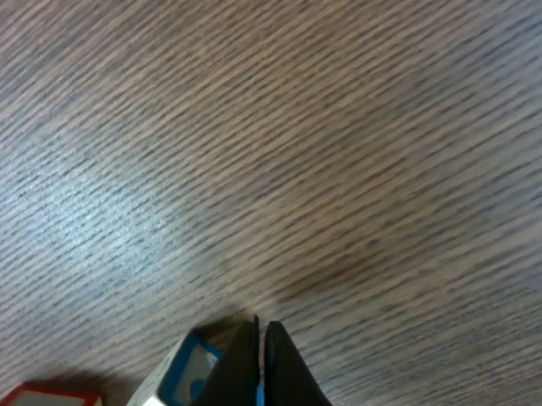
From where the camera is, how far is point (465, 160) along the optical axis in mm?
96

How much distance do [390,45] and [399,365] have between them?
8.8 cm

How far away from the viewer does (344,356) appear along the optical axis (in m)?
0.11

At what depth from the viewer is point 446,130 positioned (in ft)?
0.31

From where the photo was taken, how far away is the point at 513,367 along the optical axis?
0.350 ft

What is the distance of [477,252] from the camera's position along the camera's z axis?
0.330 feet

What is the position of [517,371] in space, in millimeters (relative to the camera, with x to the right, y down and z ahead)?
(69, 47, 107)

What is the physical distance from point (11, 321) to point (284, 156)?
0.335 feet

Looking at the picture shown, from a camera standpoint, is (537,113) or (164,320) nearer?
(537,113)

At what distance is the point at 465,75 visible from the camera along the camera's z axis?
3.62 inches

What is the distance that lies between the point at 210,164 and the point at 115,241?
37 millimetres

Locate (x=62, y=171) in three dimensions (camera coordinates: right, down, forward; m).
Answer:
(-0.060, -0.009, 0.105)

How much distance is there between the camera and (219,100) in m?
0.10

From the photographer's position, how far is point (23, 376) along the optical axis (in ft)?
0.40

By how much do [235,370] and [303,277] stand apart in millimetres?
43

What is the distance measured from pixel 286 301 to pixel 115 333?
5.4cm

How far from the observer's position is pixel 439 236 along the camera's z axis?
0.10 metres

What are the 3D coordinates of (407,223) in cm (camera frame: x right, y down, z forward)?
(3.6, 0.5, 10.0)

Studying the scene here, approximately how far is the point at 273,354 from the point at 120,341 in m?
0.07
